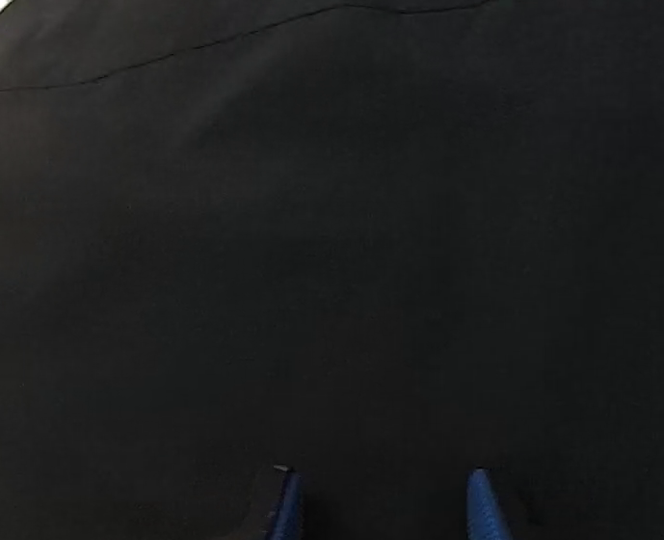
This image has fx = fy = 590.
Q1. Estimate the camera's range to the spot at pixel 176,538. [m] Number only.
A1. 0.134

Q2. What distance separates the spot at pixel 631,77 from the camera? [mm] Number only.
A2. 157

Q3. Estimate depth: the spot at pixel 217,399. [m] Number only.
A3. 0.147

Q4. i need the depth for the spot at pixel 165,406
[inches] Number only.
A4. 6.0

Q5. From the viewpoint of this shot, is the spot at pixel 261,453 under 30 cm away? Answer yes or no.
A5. yes

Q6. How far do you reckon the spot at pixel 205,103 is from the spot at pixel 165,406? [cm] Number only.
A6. 11.1

